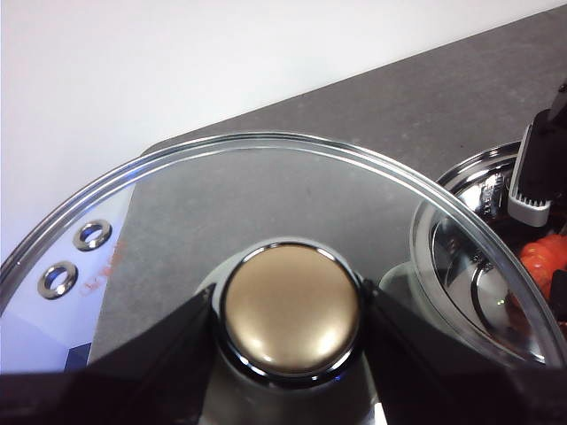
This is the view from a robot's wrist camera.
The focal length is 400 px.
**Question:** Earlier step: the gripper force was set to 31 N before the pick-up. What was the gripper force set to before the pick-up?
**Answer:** The gripper force was set to 31 N.

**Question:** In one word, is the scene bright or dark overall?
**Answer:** Bright

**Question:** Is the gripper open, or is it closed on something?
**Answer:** Closed on something

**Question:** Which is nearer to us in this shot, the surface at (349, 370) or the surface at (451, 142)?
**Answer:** the surface at (349, 370)

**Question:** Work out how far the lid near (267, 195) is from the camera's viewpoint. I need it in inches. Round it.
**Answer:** approximately 23 inches

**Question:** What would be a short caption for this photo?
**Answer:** Glass lid held above a grey surface

